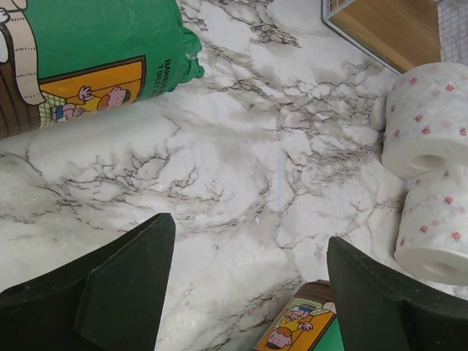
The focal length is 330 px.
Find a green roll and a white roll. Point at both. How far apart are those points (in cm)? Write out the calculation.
Green roll: at (72, 58), depth ≈ 15.0 cm
White roll: at (433, 104), depth ≈ 38.5 cm
Offset across the image ≈ 29.8 cm
Depth offset = 38.5 − 15.0 = 23.5 cm
Straight-line distance = √(offset across the image² + depth offset²) = √(29.8² + 23.5²) = 38.0 cm
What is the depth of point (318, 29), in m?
0.400
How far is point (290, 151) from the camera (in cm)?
34.6
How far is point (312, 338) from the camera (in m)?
0.236
